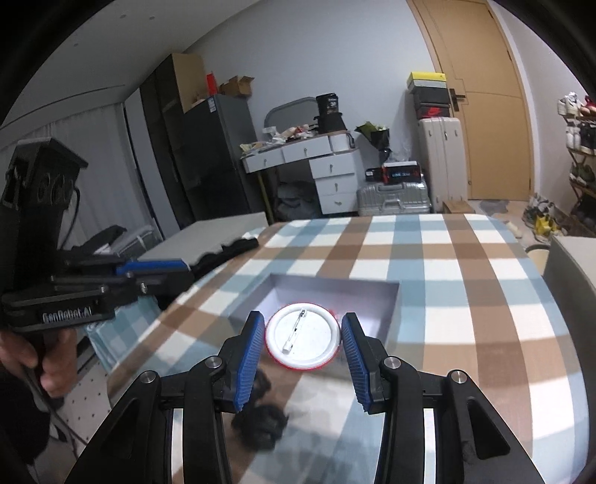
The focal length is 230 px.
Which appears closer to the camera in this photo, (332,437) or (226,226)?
(332,437)

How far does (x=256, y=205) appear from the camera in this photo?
215.1 centimetres

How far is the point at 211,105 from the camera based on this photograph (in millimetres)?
1619

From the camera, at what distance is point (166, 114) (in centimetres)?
188.9

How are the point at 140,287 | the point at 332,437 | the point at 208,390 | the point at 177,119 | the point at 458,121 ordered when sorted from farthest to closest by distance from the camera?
1. the point at 177,119
2. the point at 458,121
3. the point at 332,437
4. the point at 140,287
5. the point at 208,390

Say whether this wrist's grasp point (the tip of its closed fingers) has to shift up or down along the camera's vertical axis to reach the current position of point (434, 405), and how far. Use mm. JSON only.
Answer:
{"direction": "down", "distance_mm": 18}

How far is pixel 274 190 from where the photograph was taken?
2.222 m

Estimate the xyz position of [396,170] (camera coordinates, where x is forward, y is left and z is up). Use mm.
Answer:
(1263, -569, 542)

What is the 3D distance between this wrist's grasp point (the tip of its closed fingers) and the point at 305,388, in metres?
0.134

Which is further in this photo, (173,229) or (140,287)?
(173,229)

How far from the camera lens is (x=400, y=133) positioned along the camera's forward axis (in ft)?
5.475

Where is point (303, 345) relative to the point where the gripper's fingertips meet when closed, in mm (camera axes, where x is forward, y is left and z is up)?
(-13, 1, -10)

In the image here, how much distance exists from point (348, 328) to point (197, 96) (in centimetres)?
282.1

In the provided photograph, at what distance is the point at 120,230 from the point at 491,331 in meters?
2.791

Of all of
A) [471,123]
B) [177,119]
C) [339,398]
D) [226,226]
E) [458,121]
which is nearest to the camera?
[339,398]

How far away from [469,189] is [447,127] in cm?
82.4

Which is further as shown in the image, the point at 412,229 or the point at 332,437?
the point at 412,229

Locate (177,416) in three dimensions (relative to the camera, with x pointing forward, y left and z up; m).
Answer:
(0.193, 0.150, -0.187)

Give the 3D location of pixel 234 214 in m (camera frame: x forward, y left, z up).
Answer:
(2.192, 0.699, 0.439)

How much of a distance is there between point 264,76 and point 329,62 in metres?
0.683

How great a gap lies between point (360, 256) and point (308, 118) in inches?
74.63

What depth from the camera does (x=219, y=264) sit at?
0.171 metres

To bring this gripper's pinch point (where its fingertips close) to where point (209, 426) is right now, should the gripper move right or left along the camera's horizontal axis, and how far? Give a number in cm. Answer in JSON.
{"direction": "left", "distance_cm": 2.8}

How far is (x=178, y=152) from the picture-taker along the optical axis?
210.7 centimetres

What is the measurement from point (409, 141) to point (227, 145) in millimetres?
1617

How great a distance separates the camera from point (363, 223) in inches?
22.90

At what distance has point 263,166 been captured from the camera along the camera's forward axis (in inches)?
72.11
